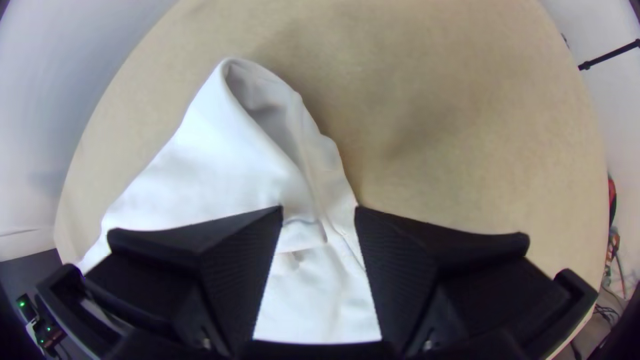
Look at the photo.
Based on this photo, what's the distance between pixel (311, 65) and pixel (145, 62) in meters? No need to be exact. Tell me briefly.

The real-world distance between pixel (311, 65) and pixel (145, 62) is approximately 0.19 metres.

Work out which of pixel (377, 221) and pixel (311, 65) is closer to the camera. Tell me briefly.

In the depth comparison of pixel (377, 221) and pixel (311, 65), the closer one is pixel (377, 221).

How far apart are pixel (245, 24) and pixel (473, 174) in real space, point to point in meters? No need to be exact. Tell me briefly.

The Euclidean distance from pixel (245, 24) to pixel (473, 174) measures 0.21 metres.

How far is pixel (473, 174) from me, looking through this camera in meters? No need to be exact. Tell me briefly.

Seen from the camera, pixel (473, 174) lies at a depth of 0.13 metres.

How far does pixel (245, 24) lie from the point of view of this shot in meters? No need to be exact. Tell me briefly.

The depth of pixel (245, 24) is 0.16 metres.

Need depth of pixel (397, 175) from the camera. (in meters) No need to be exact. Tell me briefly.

The estimated depth of pixel (397, 175) from the camera is 0.14 metres.

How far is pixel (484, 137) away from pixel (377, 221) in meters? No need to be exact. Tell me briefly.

Between pixel (484, 137) and pixel (377, 221), the distance is 0.11 metres.

